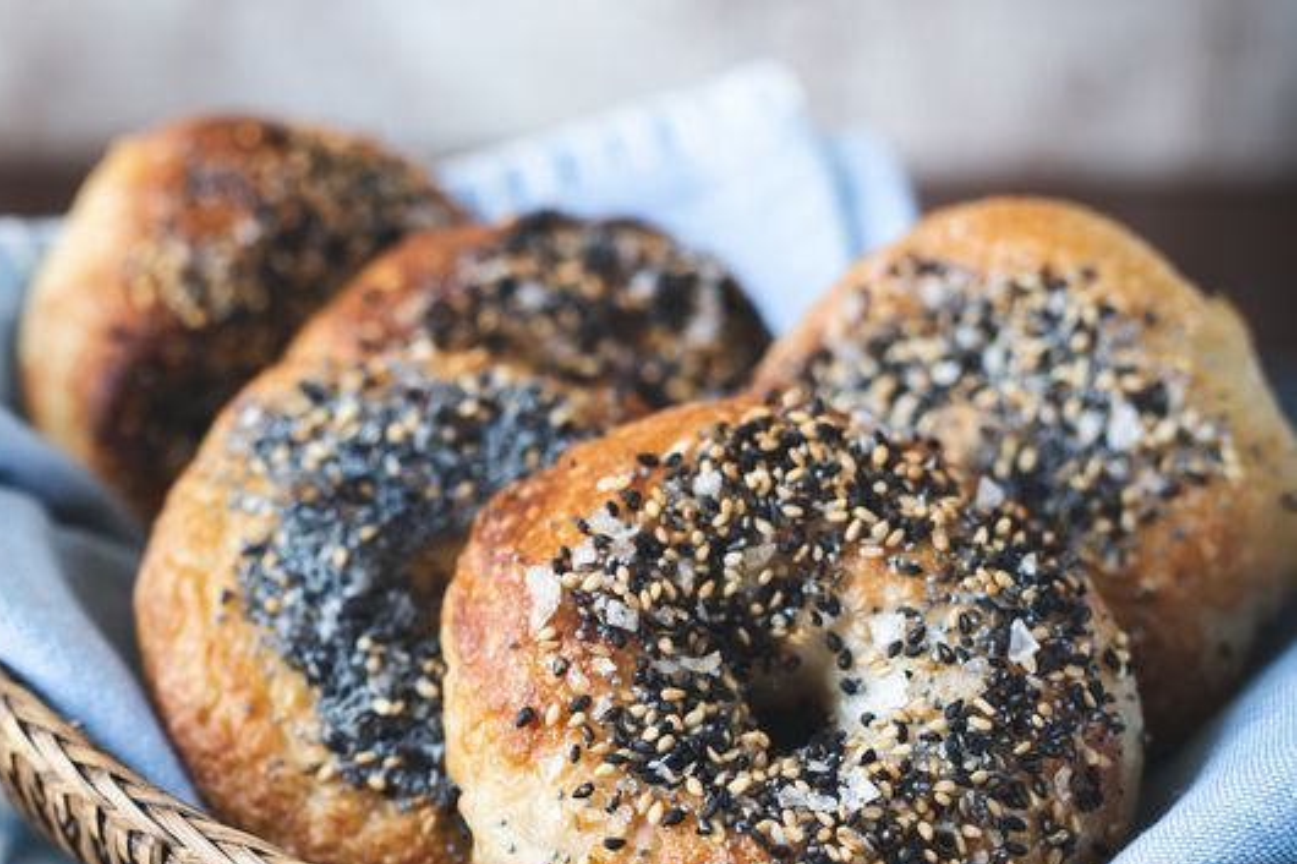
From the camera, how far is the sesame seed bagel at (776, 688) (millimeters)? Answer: Approximately 383 mm.
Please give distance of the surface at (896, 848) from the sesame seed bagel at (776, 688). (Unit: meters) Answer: Looks like 0.035 m.
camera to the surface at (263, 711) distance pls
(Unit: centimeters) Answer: Maybe 39.4 cm.
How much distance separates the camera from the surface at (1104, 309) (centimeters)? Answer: It's roughly 41.9 cm from the lens.
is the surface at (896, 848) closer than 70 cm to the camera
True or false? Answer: True.
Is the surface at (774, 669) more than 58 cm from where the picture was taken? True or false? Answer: False.
